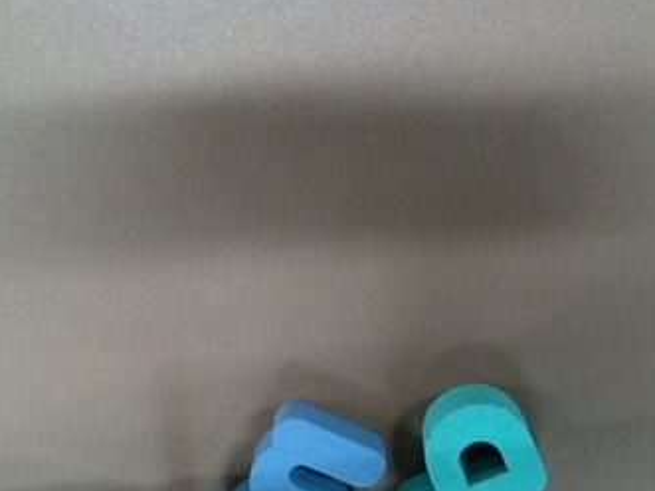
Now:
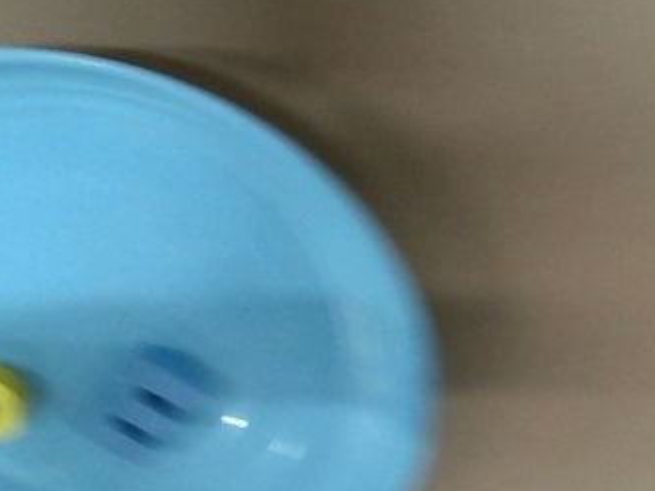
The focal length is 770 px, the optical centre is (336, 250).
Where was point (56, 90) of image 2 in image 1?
out of view
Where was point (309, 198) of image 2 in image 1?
out of view
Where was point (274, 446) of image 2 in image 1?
out of view
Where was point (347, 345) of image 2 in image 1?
out of view
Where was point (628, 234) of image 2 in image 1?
out of view
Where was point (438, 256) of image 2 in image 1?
out of view
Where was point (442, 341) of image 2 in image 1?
out of view
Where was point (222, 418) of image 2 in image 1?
out of view
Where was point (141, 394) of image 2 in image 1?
out of view
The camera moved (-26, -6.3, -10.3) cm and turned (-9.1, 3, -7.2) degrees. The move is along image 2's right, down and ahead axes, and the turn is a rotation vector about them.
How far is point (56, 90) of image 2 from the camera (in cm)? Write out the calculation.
In image 1: out of view, so can't triangulate
Depth ≈ 19.0 cm
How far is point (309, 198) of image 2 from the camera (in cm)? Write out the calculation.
In image 1: out of view, so can't triangulate
Depth ≈ 19.8 cm
